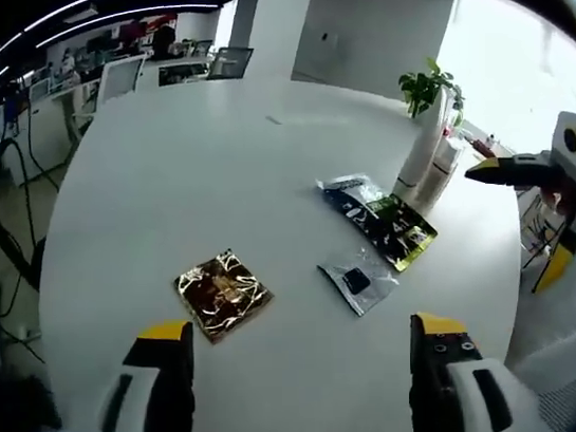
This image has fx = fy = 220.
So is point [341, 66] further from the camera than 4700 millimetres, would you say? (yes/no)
no
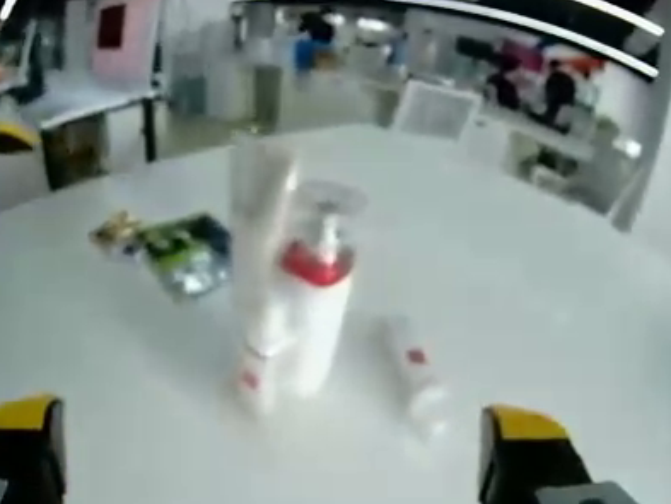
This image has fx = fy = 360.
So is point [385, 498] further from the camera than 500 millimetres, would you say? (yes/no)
no
